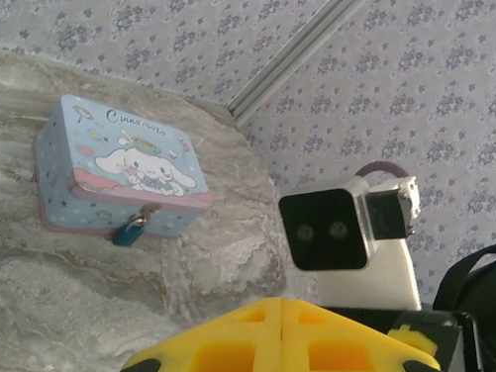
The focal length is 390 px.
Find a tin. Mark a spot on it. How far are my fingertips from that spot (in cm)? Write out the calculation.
Where the fingertips would meet: at (280, 320), depth: about 9.3 cm
Tin: at (102, 145), depth: about 40.3 cm
Forward = object depth - fingertip depth = 40.3 - 9.3 = 31.0 cm
Right of the fingertips: about -18.1 cm
Down from the fingertips: about -6.5 cm
Distance = sqrt(forward^2 + right^2 + down^2) = sqrt(31.0^2 + (-18.1)^2 + (-6.5)^2) = 36.5 cm
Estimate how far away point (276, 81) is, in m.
0.890
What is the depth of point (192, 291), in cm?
47.0
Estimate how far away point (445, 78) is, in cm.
71.3
